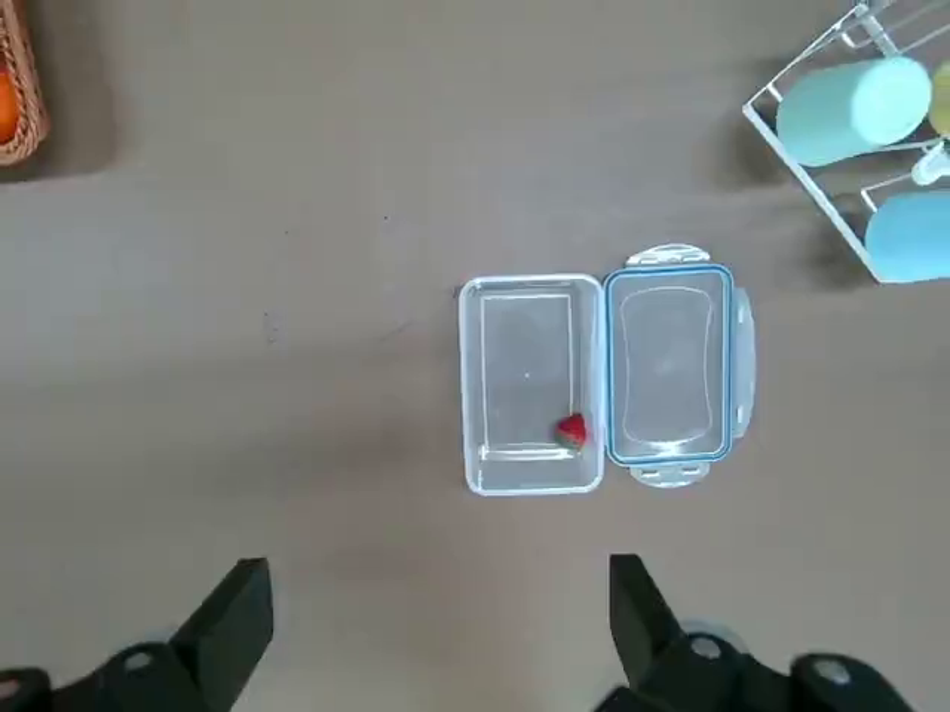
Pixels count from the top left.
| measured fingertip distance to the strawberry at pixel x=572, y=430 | 441 mm. |
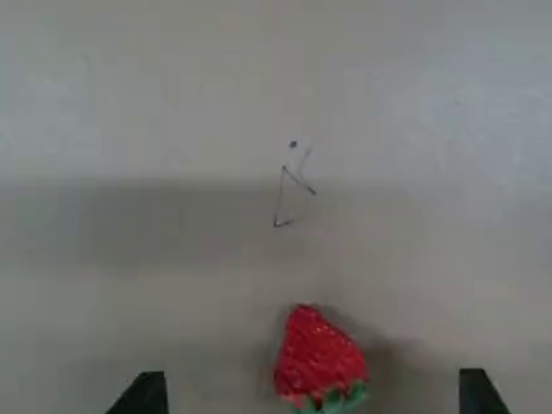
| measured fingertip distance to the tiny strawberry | 6 mm. |
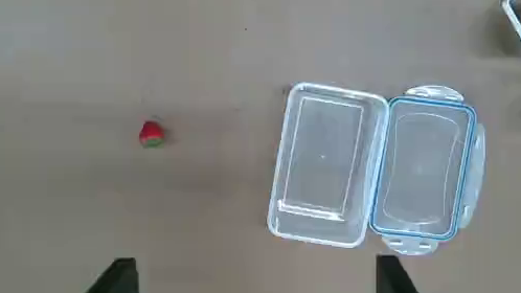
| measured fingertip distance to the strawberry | 440 mm. |
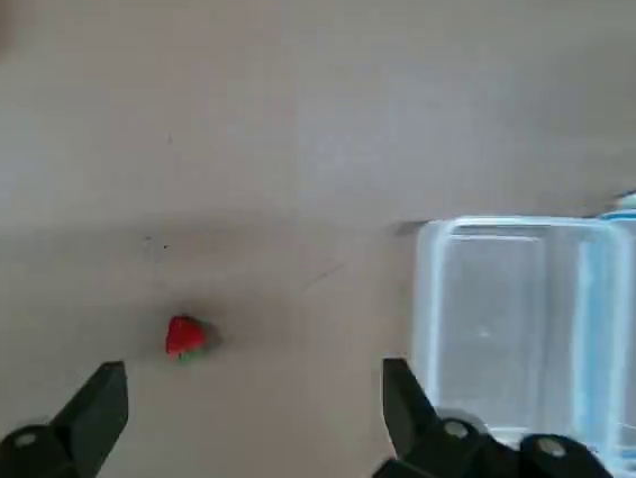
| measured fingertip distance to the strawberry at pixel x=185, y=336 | 199 mm. |
